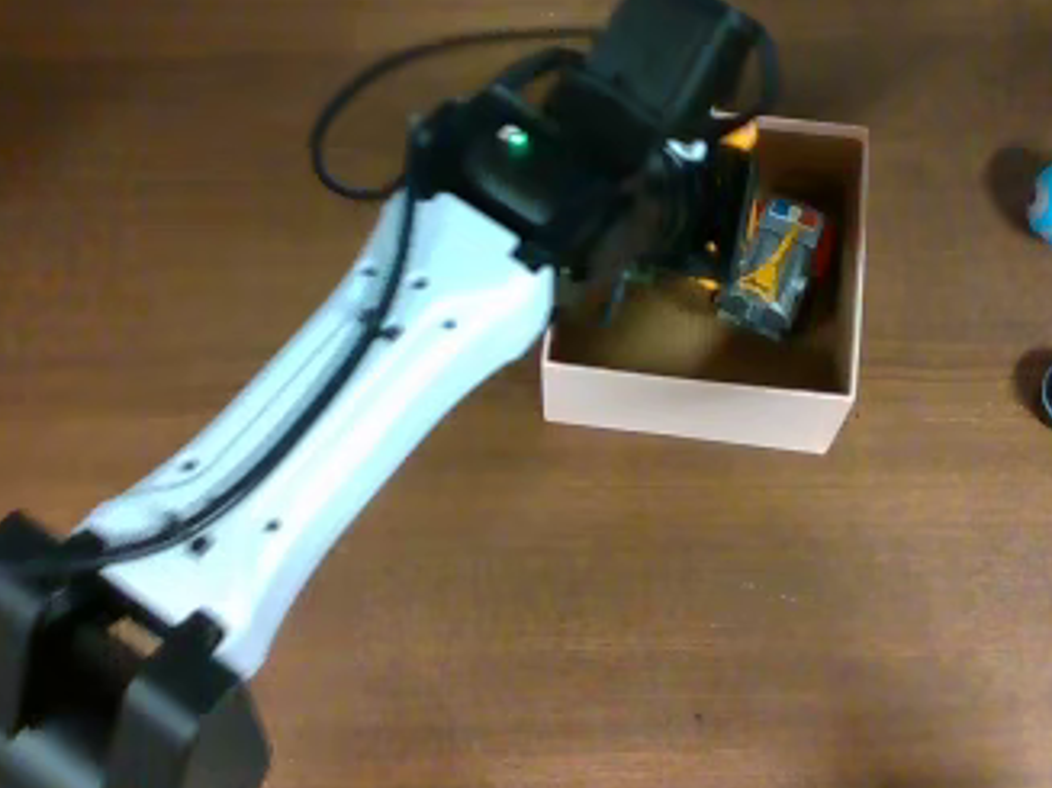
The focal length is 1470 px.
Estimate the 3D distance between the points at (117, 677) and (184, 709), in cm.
7.9
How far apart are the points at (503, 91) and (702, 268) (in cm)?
18.4
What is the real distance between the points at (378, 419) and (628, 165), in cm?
13.7
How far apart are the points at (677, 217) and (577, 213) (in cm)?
15.4
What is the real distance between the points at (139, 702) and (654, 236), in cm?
31.6
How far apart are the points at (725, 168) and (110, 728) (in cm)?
37.2
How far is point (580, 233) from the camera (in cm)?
51.9
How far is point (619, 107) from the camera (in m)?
0.580
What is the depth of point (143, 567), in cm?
44.3
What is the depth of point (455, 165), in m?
0.528
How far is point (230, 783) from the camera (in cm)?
47.3
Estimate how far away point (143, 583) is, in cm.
44.1
